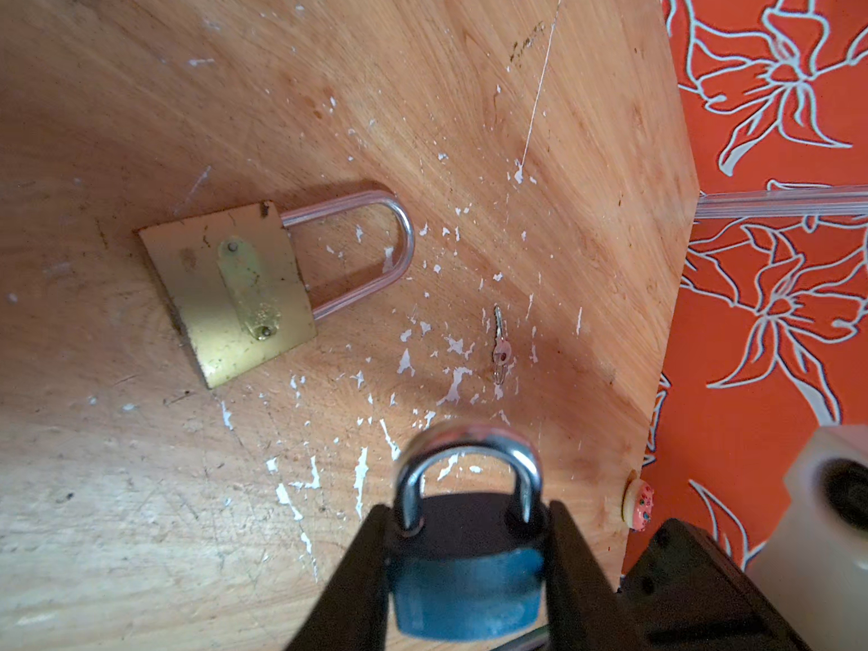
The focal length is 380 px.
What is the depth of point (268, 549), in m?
0.17
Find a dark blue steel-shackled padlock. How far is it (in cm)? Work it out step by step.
Pixel: (463, 540)
Opposite edges: (388, 527), (545, 536)
Apparent span = √((545 − 388)² + (536 − 527)²) = 157 px
Real span ≈ 3.4 cm
Depth = focal length × real span / apparent span = 380 × 3.4 / 157 = 8.2 cm
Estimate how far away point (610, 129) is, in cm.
41.1
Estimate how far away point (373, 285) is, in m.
0.19
